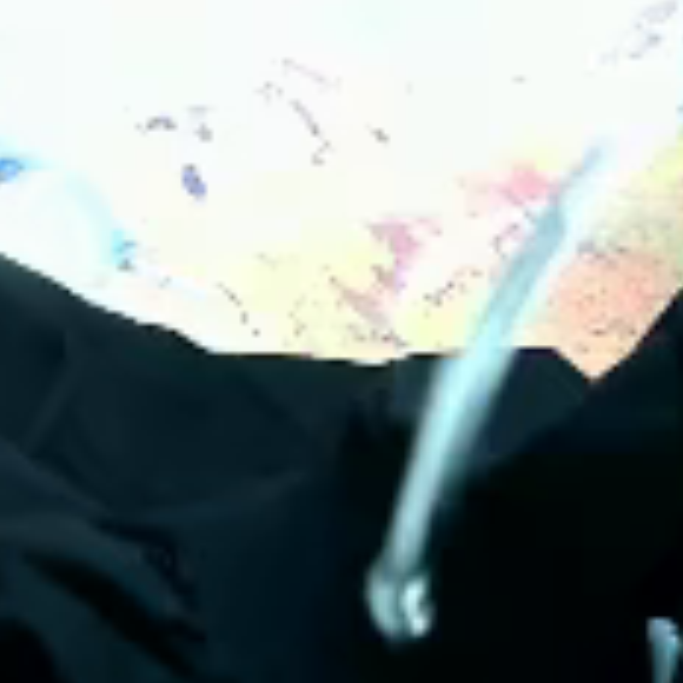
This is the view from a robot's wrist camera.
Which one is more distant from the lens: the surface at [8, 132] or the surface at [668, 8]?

the surface at [668, 8]

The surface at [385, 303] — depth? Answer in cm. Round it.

64cm

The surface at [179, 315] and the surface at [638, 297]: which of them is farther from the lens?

the surface at [638, 297]

